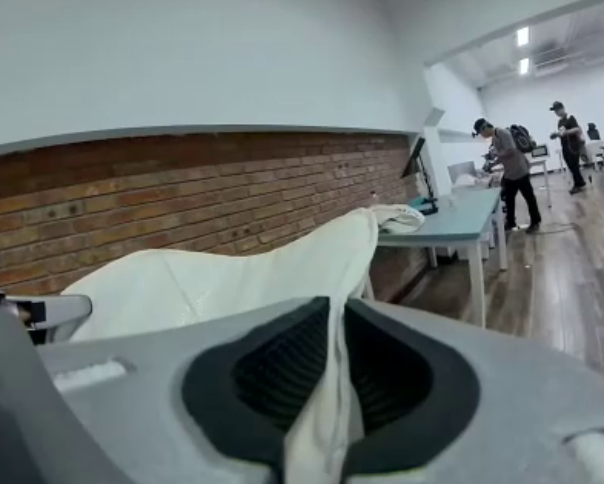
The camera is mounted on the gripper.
Q: Compare the depth of the surface at (428, 57) and the surface at (483, 235). Which is farther? Tell me briefly.
A: Looks like the surface at (428, 57).
Q: depth of the surface at (421, 281)
In inches, please. Tell me briefly.
A: I'd estimate 82.1 in.
Q: Any idea how far the surface at (495, 17) is from the surface at (428, 57) in inches? Tell me briefly.
A: About 29.6 in, straight-line.
Q: For this image, is the camera closer to the surface at (260, 97) or not, when compared with the surface at (263, 192)? Write 1 for yes and 0 for no.
A: 1
Q: How far apart are the surface at (421, 281) and the surface at (500, 31) in real space, point to point in inches? Tell me briefly.
A: It's about 96.5 in.
Q: what is distance of the surface at (500, 31) to the camera
In inches, please. Tell me briefly.
A: The surface at (500, 31) sits about 39.8 in away.
Q: Camera-to-surface at (495, 17) range in inches? Tell me briefly.
A: It's roughly 37.3 in from the lens.
